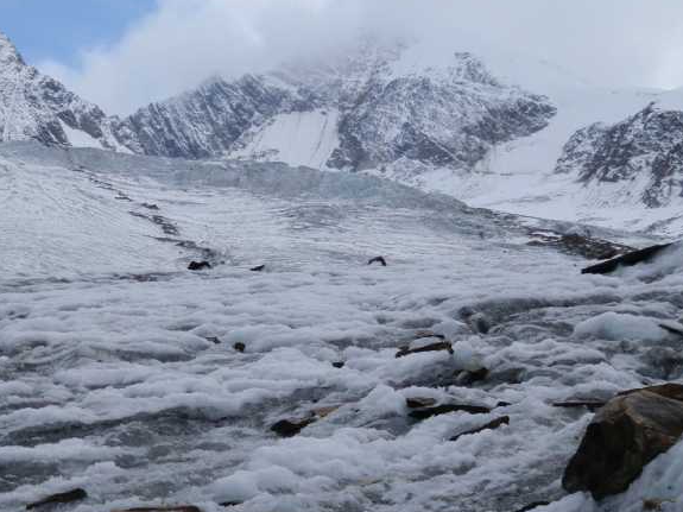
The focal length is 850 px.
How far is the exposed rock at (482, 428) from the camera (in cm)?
544.5
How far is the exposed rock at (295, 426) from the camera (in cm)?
586.3
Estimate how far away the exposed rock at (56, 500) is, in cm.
465.2
